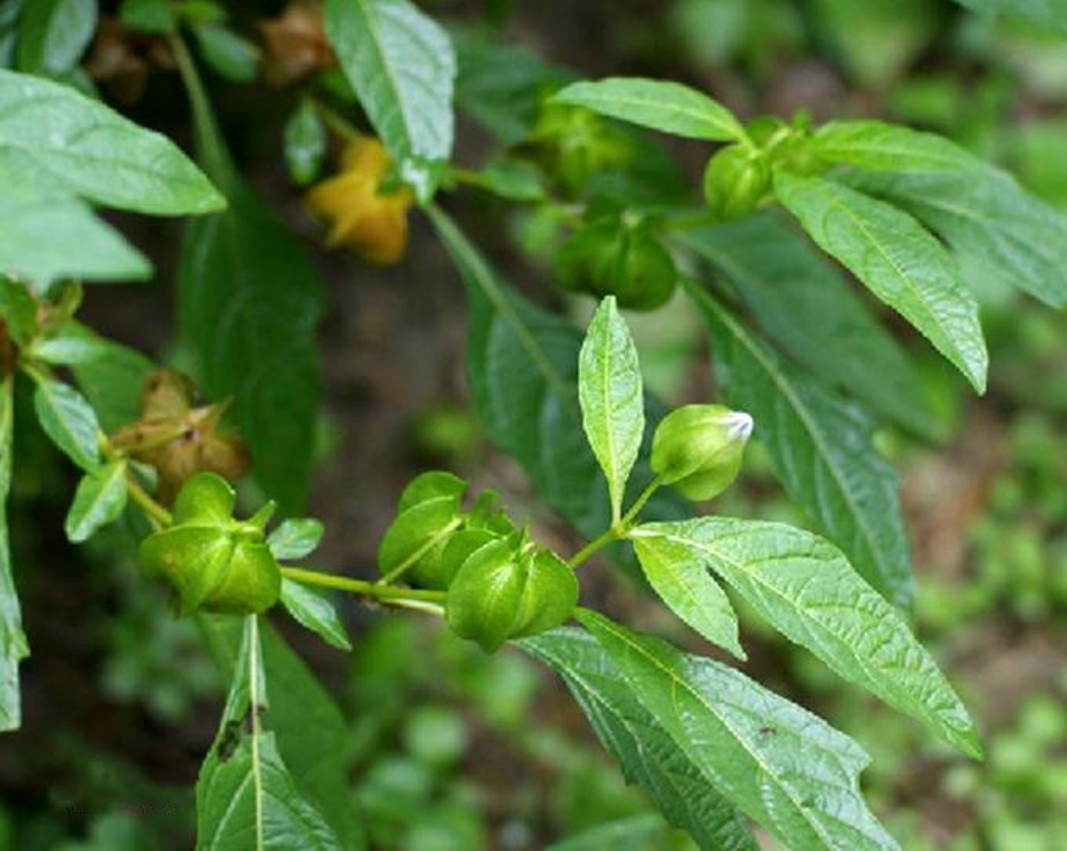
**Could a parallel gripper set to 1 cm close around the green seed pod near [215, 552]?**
nope

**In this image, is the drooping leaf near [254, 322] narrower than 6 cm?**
yep

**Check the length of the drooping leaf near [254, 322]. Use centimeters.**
approx. 8.6 cm

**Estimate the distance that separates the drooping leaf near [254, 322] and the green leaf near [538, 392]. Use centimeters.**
approx. 6.6 cm

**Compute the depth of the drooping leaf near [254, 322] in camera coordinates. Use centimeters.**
approx. 54.1 cm

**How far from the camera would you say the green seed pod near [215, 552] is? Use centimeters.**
approx. 41.4 cm

